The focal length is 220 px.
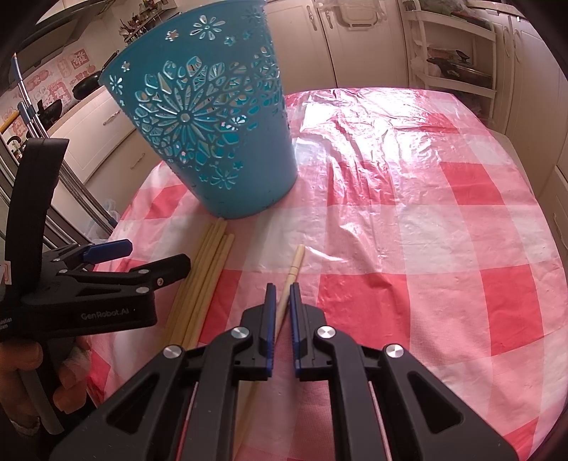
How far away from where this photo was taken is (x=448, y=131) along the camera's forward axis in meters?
0.180

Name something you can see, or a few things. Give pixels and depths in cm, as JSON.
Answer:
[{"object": "teal plastic basket", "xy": [213, 142], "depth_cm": 12.2}, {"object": "glossy pink-and-white checked cloth", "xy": [444, 199], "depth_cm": 13.6}]

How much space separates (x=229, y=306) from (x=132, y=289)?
0.065 metres

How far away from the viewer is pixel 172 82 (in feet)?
0.270

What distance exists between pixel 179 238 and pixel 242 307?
10.6 cm

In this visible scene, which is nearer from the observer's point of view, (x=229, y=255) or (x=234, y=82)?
(x=234, y=82)

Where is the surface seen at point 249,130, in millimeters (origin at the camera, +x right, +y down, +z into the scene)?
(-22, -68, 126)

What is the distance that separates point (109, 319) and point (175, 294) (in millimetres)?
76

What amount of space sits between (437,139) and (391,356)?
228mm

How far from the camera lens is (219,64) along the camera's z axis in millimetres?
85

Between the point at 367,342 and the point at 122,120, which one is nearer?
the point at 367,342

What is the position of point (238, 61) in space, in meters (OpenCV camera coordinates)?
(-0.025, -0.097, 0.090)

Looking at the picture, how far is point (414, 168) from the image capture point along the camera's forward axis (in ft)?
0.535

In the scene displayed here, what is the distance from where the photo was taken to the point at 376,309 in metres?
0.110

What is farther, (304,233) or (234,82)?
(304,233)

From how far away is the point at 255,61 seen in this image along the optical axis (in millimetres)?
97

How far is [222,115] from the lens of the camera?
4.31 inches

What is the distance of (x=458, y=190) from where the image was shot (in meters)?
0.136
